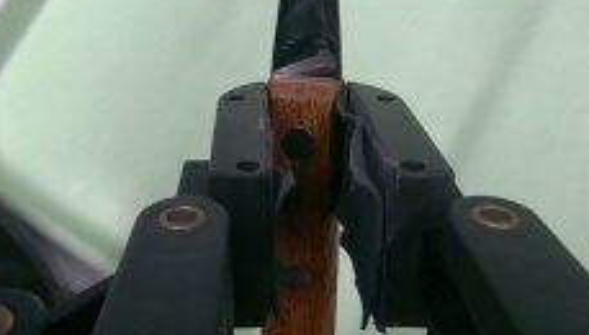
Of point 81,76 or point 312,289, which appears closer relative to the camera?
point 312,289

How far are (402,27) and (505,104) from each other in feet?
0.144

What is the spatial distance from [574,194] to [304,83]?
0.128m

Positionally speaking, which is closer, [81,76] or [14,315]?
[14,315]

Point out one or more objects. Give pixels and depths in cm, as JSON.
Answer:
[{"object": "wooden handle", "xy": [297, 271], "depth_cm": 10.2}]

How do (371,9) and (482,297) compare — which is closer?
(482,297)

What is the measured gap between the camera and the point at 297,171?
0.099 meters

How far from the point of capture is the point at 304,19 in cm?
9.8

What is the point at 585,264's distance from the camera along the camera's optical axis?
0.607 ft

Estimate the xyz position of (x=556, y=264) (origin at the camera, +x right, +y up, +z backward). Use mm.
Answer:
(31, -12, -69)

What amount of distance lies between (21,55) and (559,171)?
19.3 centimetres

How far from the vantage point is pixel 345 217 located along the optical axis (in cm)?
9.3

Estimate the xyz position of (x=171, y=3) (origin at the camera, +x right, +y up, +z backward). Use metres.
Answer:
(-0.045, 0.060, -0.201)

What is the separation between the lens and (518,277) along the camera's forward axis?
65 mm

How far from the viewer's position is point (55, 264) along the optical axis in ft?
0.606

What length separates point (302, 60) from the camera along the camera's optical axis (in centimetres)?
10.1

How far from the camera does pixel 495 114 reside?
19.2cm

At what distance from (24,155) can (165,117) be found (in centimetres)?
5.3
